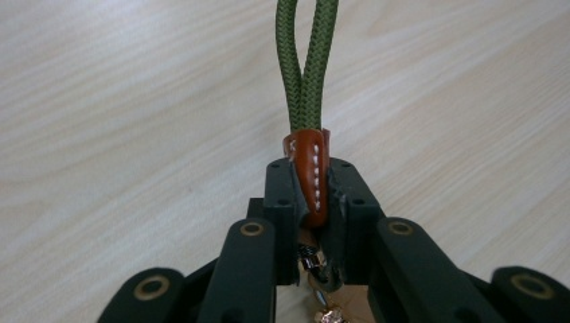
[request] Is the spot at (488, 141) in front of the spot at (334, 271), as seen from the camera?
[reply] nope
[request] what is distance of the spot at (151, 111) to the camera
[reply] 0.156 m
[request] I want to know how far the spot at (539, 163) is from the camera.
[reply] 0.161 m
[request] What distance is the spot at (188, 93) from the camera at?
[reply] 0.161 m
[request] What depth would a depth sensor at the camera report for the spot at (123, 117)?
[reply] 0.154 m
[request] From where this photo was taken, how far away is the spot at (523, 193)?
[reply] 0.155 m
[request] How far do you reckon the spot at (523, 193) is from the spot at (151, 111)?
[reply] 0.204 m
